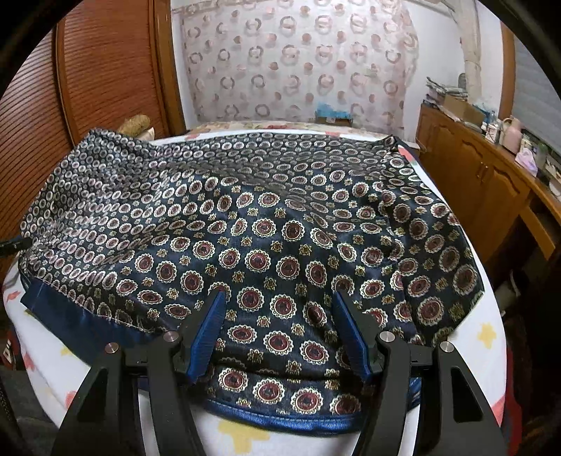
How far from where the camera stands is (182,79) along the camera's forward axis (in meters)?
1.585

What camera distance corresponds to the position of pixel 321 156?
25.8 cm

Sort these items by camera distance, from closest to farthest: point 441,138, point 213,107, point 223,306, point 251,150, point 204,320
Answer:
point 204,320 → point 223,306 → point 251,150 → point 441,138 → point 213,107

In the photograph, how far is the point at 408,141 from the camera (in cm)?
171.6

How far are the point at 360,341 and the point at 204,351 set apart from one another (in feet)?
0.214

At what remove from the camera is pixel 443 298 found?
10.1 centimetres

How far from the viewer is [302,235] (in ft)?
0.525

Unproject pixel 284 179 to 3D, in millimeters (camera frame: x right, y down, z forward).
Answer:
(9, -65, 229)

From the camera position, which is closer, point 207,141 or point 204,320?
point 204,320

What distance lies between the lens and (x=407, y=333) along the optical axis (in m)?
0.106

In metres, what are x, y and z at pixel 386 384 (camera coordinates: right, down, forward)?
(0.035, 0.046, 0.050)

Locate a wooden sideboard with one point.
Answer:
[484, 182]

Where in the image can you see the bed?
(487, 337)

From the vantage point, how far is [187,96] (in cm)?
176.2

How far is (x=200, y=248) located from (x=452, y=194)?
1.649m

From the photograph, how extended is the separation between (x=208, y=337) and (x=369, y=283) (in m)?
0.109

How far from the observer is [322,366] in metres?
0.111

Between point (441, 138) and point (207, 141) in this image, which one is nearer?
point (207, 141)

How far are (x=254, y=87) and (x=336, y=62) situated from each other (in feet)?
2.665
